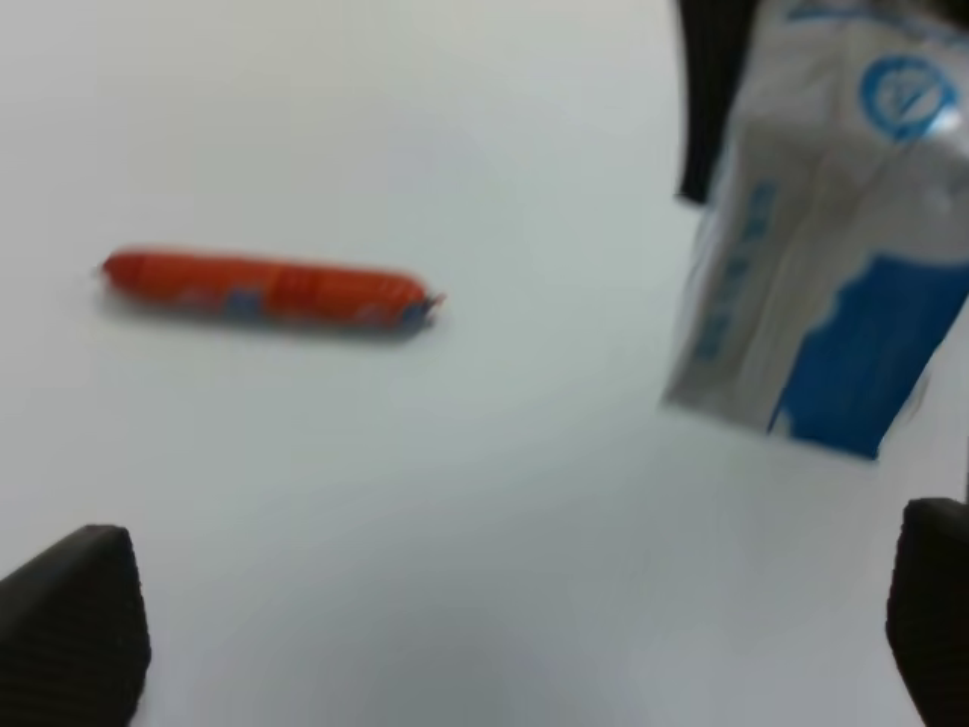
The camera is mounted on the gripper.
1. Figure out whether the red sausage-shaped tube lies left or right of the hand.
left
2. State the distance between the gripper fingertips and the carton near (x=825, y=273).
approx. 76 mm
3. The red sausage-shaped tube: how far in front of the fingers, along the direction the hand points?
approx. 321 mm
